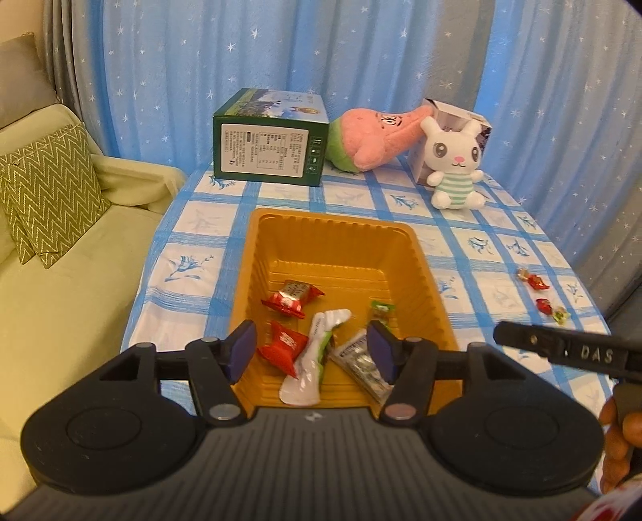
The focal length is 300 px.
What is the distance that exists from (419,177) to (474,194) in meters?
0.14

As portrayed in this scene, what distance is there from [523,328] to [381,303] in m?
0.19

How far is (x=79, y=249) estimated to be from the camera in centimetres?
77.2

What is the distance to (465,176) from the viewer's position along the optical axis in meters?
0.52

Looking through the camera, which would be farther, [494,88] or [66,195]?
[66,195]

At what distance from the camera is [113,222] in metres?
0.89

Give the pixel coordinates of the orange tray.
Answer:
(261, 241)

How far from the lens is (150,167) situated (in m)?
0.91

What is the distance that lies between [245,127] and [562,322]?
647 mm

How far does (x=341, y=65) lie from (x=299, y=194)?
459 millimetres

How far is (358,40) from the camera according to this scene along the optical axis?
2.133 feet

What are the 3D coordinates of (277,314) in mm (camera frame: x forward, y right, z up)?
(338, -41, -70)

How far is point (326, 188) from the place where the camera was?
0.56 m

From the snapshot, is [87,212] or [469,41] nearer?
[469,41]

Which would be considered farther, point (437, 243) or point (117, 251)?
point (117, 251)

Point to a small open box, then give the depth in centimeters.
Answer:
(450, 114), 52.4 centimeters

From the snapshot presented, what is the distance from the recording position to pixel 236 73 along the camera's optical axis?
752mm

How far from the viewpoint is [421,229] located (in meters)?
0.50

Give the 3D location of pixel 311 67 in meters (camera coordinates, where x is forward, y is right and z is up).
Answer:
(0.739, -0.004, 0.534)
